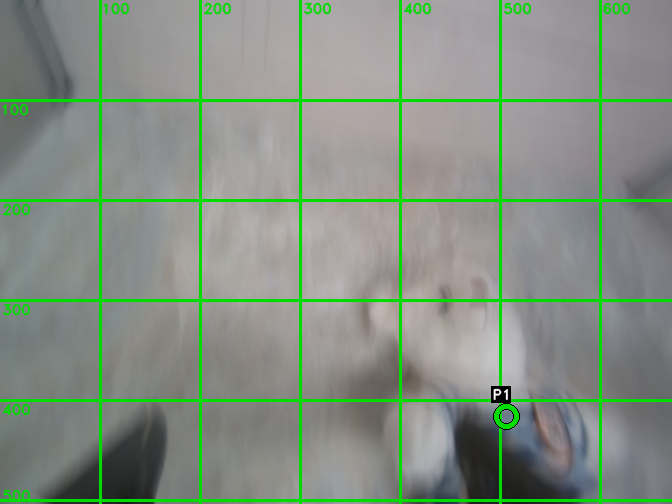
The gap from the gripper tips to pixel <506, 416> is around 20.2 cm.
